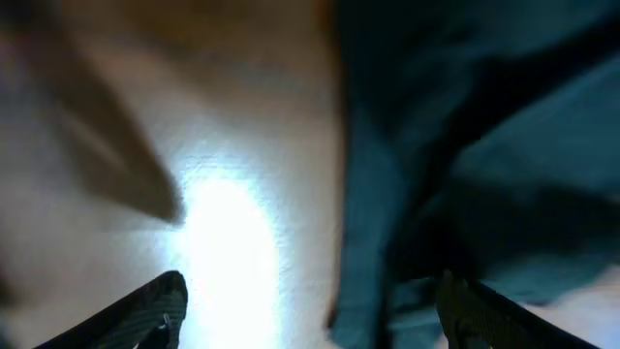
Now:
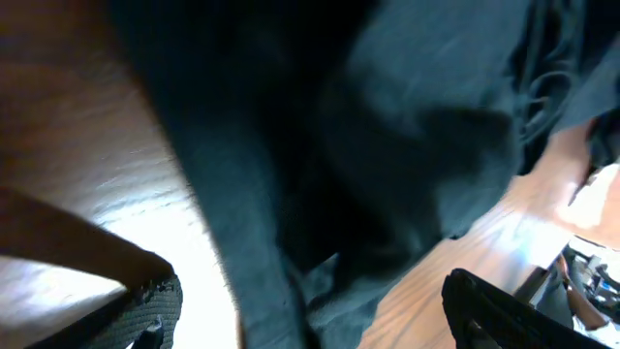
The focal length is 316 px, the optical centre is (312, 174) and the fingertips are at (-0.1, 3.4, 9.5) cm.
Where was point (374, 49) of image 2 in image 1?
[508, 135]
